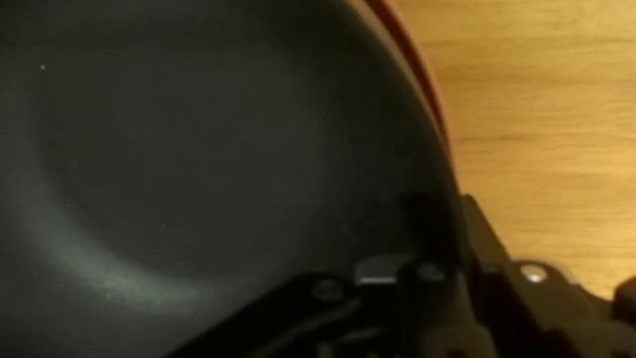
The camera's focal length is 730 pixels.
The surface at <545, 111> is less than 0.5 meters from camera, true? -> Yes.
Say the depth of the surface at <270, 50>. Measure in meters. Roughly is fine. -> I'd estimate 0.19 meters.
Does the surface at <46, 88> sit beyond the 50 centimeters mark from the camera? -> No.
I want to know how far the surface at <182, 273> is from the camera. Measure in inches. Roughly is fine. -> Looks like 9 inches.
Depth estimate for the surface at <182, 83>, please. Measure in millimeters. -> That's 196 millimeters.
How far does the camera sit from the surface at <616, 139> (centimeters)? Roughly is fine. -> It's 22 centimeters away.
